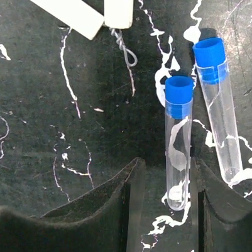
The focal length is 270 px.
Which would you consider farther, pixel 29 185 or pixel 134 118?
pixel 29 185

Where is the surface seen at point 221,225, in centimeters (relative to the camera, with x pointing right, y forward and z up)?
(1.9, 5.2, -2.0)

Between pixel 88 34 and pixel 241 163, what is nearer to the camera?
pixel 88 34

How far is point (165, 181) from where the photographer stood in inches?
6.40

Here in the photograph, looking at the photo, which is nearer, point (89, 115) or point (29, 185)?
point (89, 115)

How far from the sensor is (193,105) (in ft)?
0.434

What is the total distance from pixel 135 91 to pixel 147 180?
0.194ft

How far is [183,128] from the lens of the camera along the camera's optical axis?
0.455 ft

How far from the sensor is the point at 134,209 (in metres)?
0.131

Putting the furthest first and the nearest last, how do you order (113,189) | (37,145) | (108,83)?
(37,145), (108,83), (113,189)

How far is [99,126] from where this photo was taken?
0.144 m

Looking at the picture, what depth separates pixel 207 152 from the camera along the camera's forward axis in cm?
14.8

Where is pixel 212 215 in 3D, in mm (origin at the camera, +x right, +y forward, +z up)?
(23, 68, -23)

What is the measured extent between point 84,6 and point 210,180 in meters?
0.082

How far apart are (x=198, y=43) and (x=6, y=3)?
0.252 feet

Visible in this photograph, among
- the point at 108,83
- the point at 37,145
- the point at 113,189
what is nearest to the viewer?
the point at 113,189

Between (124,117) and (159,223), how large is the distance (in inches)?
3.46

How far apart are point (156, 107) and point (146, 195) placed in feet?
0.209

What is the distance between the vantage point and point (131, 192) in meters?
0.115

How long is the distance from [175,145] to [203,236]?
0.067m

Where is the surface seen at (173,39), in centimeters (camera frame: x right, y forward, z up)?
(2.0, 11.5, 3.7)

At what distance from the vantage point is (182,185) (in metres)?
0.163

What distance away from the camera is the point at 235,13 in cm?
10.6
